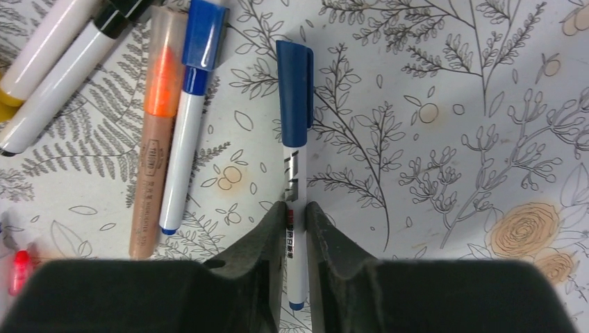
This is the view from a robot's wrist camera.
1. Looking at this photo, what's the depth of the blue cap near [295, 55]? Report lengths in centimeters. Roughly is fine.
11 cm
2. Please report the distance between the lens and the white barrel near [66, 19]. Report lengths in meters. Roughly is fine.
0.10 m
